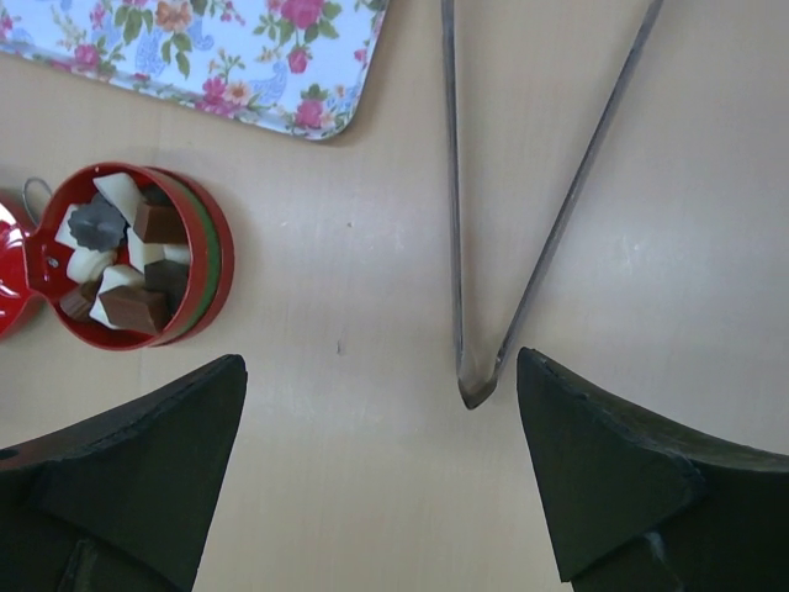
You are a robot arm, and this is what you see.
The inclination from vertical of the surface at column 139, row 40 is 89°.
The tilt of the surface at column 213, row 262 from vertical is 1°.
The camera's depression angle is 75°.
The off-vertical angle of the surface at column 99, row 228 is 63°.
